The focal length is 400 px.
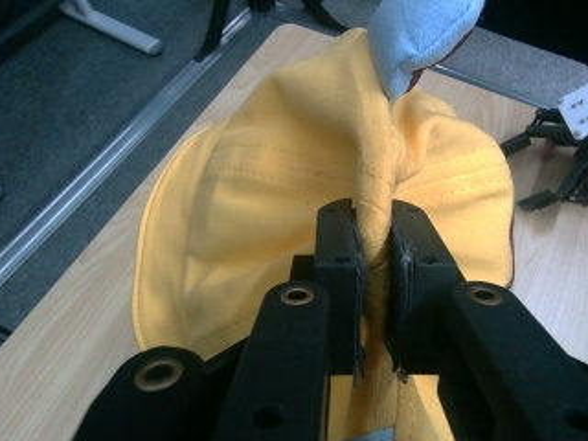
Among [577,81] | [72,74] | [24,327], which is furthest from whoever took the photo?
[72,74]

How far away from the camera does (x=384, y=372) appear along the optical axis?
0.093 metres

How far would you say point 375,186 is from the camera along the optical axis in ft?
0.312

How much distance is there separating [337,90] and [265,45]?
1.895ft

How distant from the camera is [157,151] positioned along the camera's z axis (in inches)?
52.07

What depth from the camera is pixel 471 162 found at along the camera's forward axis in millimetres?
143

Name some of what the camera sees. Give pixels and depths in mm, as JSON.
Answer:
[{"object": "pale blue ear", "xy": [419, 30], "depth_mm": 94}]

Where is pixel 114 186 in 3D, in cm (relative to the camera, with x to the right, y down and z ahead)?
(-54.4, -10.4, 127.2)

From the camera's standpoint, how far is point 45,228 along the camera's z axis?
3.987 feet

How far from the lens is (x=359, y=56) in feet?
0.382

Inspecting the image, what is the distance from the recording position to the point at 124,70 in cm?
149.9

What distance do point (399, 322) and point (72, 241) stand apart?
1.292m

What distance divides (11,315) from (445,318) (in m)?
1.310

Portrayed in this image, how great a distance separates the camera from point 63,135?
137.9 centimetres

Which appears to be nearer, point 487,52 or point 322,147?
point 322,147

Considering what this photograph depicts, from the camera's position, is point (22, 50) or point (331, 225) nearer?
point (331, 225)

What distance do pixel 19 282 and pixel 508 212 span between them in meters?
1.314

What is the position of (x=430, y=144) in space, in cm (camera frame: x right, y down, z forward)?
(5.1, -2.9, 14.5)
